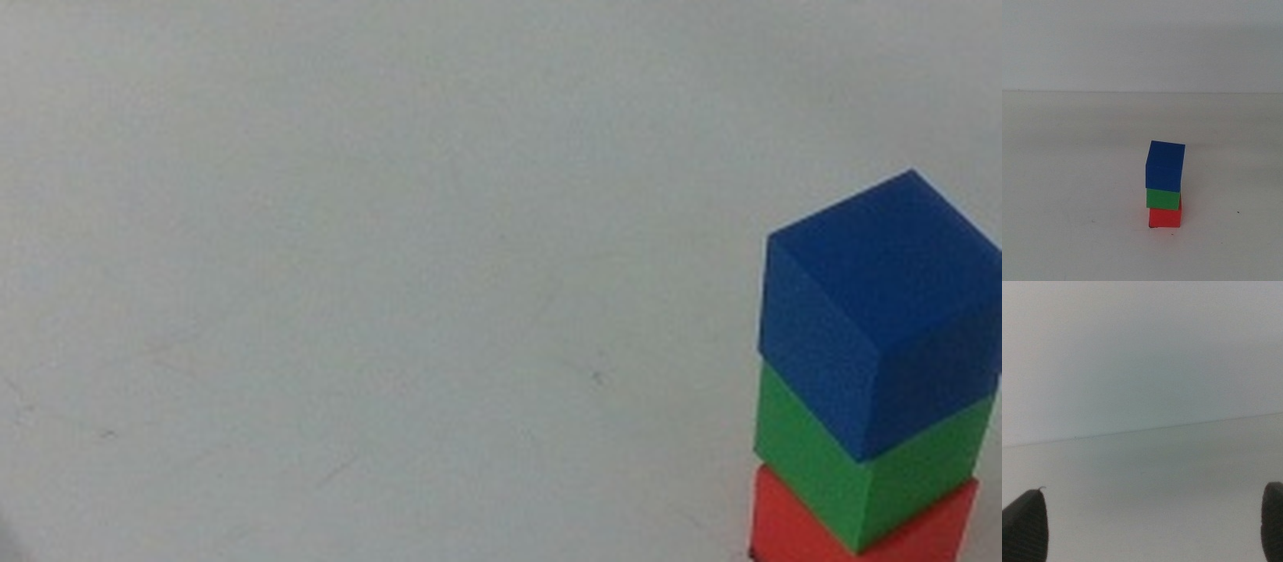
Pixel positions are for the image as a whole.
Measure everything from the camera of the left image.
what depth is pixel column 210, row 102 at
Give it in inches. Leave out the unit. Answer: 26.2
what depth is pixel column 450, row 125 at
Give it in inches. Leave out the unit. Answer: 25.6
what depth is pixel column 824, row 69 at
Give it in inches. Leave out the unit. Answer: 26.3
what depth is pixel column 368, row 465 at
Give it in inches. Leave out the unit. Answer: 20.8
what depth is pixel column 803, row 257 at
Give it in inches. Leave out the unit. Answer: 15.1
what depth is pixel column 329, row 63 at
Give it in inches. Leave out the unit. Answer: 26.9
